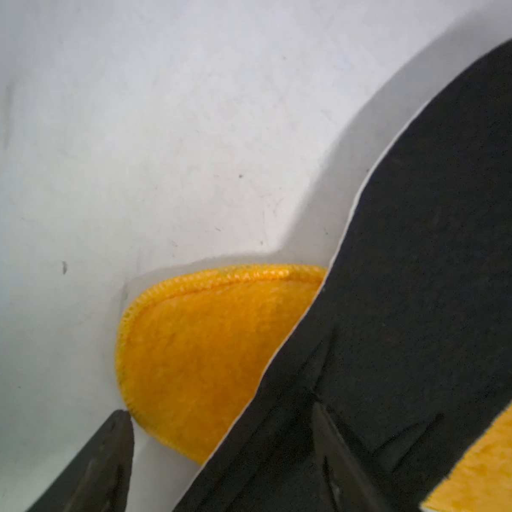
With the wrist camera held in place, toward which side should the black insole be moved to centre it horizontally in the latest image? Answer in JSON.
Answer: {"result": "left"}
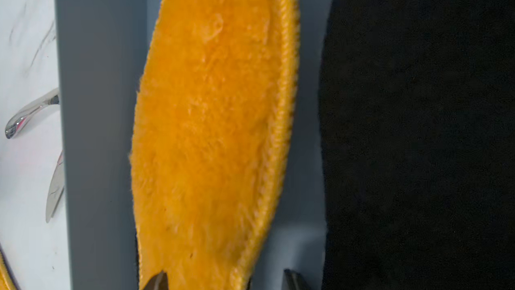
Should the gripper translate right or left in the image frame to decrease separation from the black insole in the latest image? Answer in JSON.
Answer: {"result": "right"}
